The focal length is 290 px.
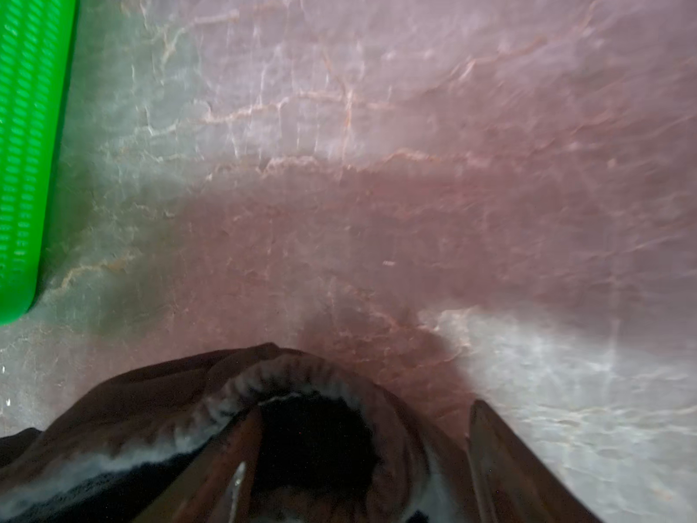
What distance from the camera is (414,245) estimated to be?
16.0 cm

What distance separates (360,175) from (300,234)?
0.165 feet

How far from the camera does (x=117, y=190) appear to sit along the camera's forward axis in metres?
0.247

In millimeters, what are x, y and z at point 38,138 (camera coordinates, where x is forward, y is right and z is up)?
(258, -263, 98)

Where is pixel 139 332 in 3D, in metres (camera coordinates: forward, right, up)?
(0.231, -0.158, -0.050)

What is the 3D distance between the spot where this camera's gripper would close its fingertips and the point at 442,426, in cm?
7.8

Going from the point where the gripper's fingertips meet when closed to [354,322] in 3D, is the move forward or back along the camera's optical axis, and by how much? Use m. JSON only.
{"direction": "forward", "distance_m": 0.075}

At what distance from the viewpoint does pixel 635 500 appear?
0.400 ft

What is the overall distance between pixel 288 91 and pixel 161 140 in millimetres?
114

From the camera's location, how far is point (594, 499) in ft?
0.417

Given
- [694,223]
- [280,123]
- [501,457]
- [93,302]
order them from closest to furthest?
[501,457] < [694,223] < [280,123] < [93,302]

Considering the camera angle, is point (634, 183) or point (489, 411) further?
point (634, 183)

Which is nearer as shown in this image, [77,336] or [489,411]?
[489,411]

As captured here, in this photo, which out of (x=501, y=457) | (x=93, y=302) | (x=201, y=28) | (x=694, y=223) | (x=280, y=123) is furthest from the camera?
(x=93, y=302)

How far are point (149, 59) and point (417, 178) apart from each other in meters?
0.243

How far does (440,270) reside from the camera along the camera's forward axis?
15.5cm

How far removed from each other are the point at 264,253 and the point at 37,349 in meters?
0.248

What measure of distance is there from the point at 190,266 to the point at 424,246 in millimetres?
166

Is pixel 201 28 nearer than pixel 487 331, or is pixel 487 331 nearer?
pixel 487 331

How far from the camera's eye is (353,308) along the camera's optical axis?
0.171 m

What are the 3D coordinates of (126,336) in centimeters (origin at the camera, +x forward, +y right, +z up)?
(23.6, -17.1, -5.4)

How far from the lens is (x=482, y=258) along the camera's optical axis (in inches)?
5.80

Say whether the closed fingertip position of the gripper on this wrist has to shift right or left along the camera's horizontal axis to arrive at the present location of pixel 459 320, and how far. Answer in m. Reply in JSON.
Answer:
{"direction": "right", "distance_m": 0.055}

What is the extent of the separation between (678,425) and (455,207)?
0.126 meters

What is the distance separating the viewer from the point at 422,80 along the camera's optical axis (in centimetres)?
16.2

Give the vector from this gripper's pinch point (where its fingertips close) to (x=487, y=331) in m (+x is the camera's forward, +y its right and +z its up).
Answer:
(0.050, 0.067, 0.015)

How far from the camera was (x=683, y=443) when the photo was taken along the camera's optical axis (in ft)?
0.384
